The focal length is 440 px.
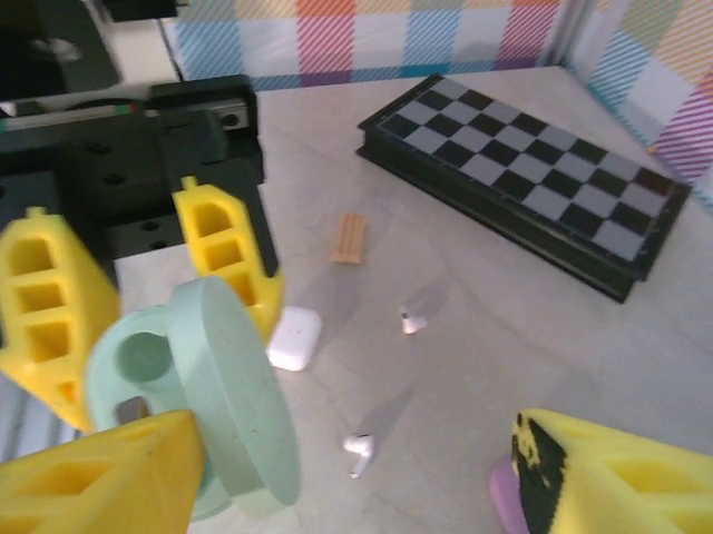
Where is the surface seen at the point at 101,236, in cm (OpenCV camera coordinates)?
(-8.9, -1.2, 15.5)

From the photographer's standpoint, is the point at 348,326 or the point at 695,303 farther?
the point at 695,303

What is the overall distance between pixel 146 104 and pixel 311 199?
0.369 meters

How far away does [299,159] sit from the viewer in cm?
55.9

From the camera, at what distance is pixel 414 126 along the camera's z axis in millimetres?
546

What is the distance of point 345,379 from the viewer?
0.383m

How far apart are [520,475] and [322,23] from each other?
70.5 cm

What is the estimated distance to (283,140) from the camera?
58.2 centimetres

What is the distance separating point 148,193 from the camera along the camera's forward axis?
0.157 m

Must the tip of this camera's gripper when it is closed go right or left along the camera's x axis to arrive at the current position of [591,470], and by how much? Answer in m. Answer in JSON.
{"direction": "right", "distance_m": 0.035}

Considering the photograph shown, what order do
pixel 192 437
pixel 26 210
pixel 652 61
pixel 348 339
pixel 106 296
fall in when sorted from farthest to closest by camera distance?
1. pixel 652 61
2. pixel 348 339
3. pixel 106 296
4. pixel 26 210
5. pixel 192 437

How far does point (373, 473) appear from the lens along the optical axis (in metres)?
0.338

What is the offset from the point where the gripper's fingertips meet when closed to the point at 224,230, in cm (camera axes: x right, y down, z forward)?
(-4.3, -4.7, 5.0)

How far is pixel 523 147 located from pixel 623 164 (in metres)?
0.120

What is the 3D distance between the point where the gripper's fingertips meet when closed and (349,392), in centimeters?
29.3

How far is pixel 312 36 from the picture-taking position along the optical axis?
2.195 feet

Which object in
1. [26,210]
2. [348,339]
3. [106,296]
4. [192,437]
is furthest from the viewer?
[348,339]

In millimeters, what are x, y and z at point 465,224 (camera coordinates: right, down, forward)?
(131, -51, 505)

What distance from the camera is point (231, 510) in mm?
318

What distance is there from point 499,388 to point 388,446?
11.3cm

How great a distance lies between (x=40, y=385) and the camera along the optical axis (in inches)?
4.50

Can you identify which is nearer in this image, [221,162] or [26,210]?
[26,210]

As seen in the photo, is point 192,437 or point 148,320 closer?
point 192,437

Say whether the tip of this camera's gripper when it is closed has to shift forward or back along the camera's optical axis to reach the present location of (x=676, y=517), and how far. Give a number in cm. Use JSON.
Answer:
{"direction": "back", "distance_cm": 3.7}

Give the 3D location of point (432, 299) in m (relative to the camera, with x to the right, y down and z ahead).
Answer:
(0.082, 0.031, 0.439)

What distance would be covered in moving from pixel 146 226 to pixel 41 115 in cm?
4.9

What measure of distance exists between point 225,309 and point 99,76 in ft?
0.292
